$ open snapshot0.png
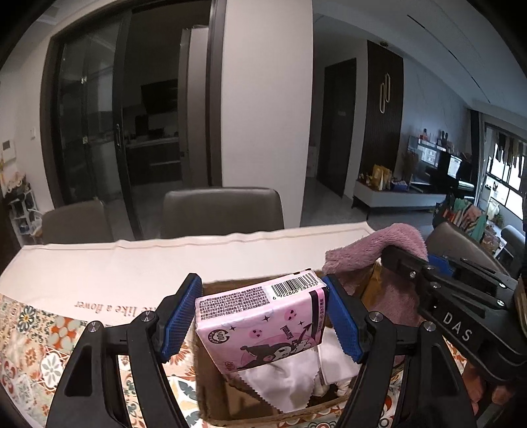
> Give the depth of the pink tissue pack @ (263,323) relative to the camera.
Around 8.4 centimetres.
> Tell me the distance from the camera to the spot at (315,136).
The depth is 320.6 centimetres.
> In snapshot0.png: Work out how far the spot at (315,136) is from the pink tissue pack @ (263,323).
They're about 362.3 centimetres apart.
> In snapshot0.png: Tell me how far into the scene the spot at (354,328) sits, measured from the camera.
It's 6.5 centimetres away.
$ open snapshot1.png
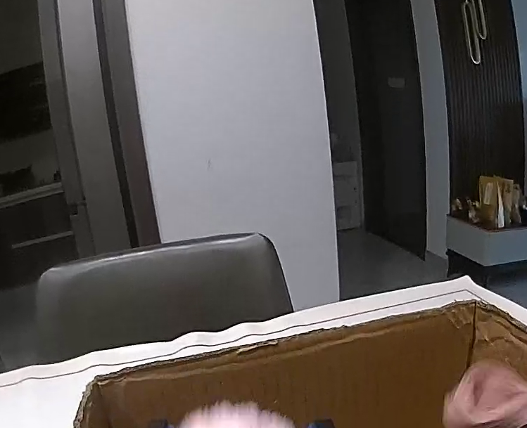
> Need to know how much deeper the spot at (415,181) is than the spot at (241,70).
By about 155.1 centimetres.
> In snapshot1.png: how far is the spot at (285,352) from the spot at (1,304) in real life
I'd say 319.0 centimetres.
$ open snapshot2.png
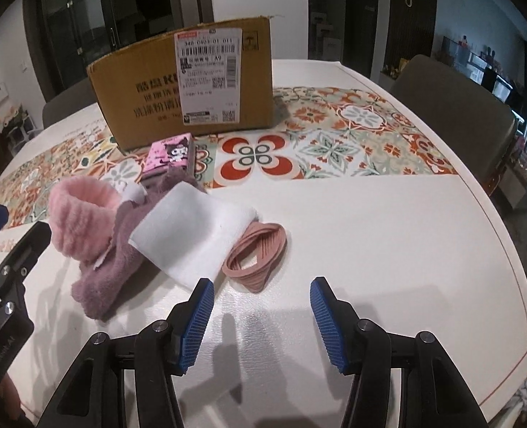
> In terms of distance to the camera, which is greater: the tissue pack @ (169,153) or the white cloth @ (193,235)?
The farther one is the tissue pack.
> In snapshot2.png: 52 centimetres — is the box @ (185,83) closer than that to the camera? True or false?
True.
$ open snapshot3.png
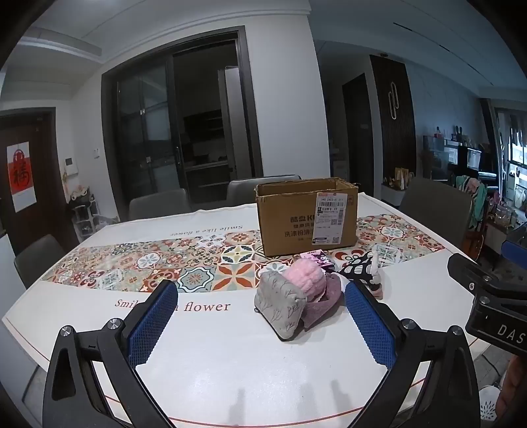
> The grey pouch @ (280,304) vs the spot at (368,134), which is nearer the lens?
It looks like the grey pouch @ (280,304) is nearer.
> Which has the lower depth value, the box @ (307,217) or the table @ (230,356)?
The table is closer.
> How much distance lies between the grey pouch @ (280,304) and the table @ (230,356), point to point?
Looks like 10.4 centimetres.
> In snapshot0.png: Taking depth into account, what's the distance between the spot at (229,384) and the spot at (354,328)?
Looks like 23.8 centimetres.
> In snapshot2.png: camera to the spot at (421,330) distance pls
The spot at (421,330) sits about 11.8 centimetres away.
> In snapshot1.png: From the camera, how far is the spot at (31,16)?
Roughly 278.5 centimetres from the viewpoint.
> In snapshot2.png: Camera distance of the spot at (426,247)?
Estimated at 16.1 centimetres.
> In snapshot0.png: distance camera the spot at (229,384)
20.7 centimetres.
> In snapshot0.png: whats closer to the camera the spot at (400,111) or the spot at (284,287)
The spot at (284,287).
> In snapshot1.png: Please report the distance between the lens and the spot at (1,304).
270.4 centimetres, roughly.
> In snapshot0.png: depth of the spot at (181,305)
Roughly 8.0 centimetres from the viewpoint.
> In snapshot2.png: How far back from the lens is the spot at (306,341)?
It's about 12.4 centimetres away.
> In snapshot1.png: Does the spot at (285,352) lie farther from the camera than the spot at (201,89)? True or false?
False.
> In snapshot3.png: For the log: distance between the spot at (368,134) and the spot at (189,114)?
Approximately 310.4 centimetres.
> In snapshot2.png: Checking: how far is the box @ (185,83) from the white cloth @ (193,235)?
Just about 18.2 centimetres.
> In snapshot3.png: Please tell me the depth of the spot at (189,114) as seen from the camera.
The spot at (189,114) sits about 320.3 centimetres away.
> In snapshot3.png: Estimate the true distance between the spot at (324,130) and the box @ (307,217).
It comes to 139.7 centimetres.
